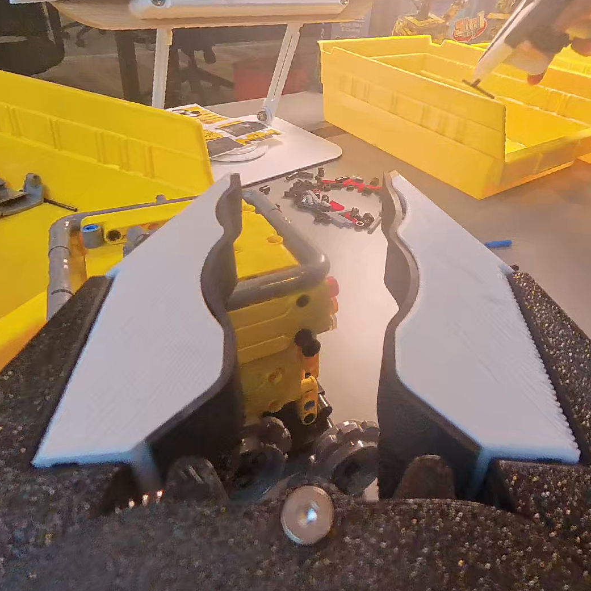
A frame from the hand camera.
depth gap point (x=192, y=37) vs point (x=59, y=169):
1836 millimeters
the yellow brick-built vehicle model at (x=277, y=305) depth (from camera):
165 millimeters
distance from point (x=575, y=488) to point (x=264, y=237):
141 millimeters
point (x=264, y=237) depth (from camera):
184 millimeters
point (x=233, y=480) depth value:
178 millimeters
measured depth of point (x=430, y=489):
62 millimeters
